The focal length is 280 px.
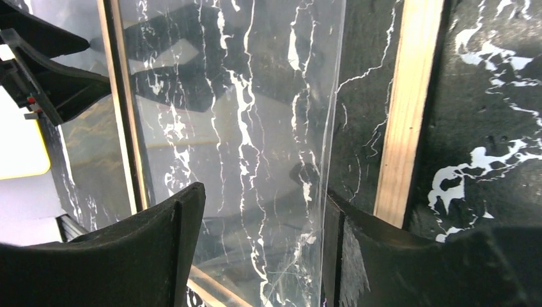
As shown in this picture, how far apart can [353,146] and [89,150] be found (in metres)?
0.47

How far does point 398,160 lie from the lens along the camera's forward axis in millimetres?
159

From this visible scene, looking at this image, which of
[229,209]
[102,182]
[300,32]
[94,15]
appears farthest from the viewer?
[102,182]

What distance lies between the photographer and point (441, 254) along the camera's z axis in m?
0.04

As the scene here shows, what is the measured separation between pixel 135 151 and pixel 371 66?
1.039 ft

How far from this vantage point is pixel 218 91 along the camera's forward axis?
24.3 cm

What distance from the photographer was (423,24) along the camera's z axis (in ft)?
0.44

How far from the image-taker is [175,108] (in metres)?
0.29

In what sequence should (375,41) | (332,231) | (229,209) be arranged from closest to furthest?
(332,231)
(375,41)
(229,209)

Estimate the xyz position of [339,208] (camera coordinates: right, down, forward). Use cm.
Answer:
(2.5, 1.9, 10.2)

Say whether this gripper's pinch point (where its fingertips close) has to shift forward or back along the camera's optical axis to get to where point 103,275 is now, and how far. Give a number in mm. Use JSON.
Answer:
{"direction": "back", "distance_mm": 90}

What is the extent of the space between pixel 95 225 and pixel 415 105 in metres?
0.65

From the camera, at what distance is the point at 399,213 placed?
164 mm

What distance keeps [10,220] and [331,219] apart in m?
0.92

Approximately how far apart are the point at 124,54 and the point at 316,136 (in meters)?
0.27

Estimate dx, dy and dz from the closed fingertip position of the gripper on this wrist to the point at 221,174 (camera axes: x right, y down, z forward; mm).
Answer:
(-41, 0, 120)

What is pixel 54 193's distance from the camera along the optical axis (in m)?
0.76

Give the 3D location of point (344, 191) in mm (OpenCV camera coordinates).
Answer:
(50, 24, 190)

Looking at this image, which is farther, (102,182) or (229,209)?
(102,182)

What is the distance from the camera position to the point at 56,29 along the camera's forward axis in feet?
1.11

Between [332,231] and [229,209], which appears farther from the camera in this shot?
[229,209]

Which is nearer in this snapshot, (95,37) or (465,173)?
(465,173)

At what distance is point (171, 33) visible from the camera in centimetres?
26.4

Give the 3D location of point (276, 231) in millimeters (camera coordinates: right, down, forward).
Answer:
(4, 65, 241)

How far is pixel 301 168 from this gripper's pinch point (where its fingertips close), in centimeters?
6.7

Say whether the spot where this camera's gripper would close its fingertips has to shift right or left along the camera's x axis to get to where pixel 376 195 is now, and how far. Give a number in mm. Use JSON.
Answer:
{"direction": "right", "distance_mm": 75}
